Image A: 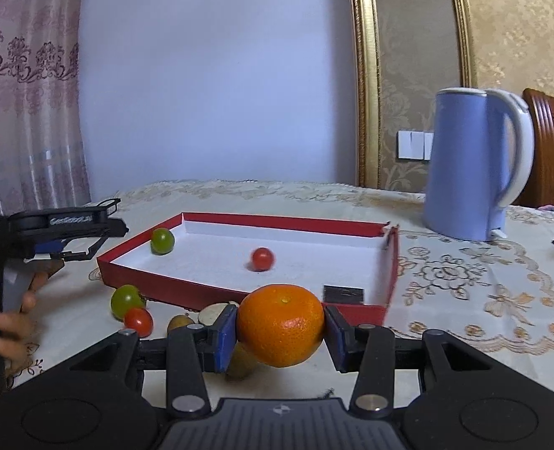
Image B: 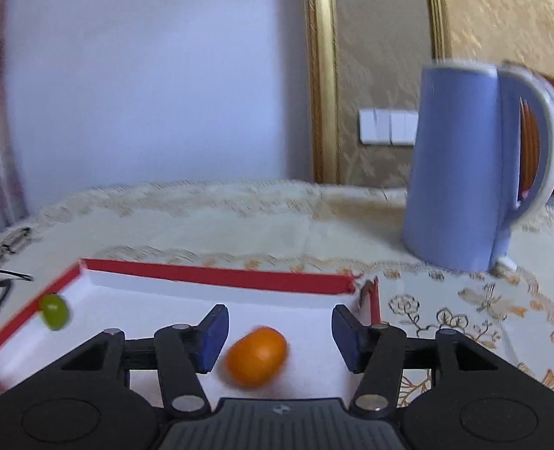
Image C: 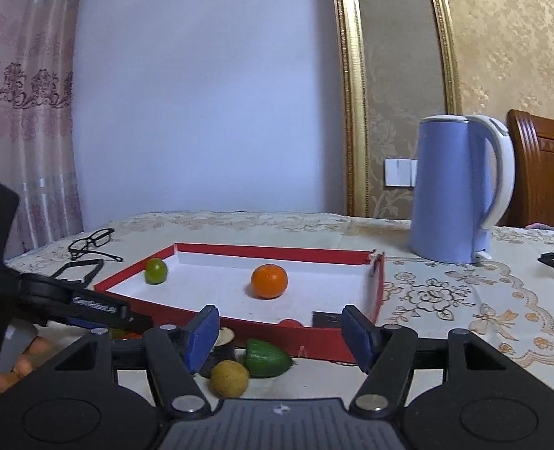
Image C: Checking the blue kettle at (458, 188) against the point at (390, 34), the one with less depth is the blue kettle at (458, 188).
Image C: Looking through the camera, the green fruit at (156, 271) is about 0.41 m away.
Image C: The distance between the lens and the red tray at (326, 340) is 0.23 m.
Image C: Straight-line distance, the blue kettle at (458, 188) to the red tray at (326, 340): 0.33 m.
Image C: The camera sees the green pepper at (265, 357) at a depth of 0.22 m.
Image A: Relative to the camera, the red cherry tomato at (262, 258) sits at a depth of 0.35 m.
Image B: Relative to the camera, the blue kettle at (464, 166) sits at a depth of 0.28 m.
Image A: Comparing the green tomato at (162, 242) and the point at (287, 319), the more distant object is the green tomato at (162, 242).
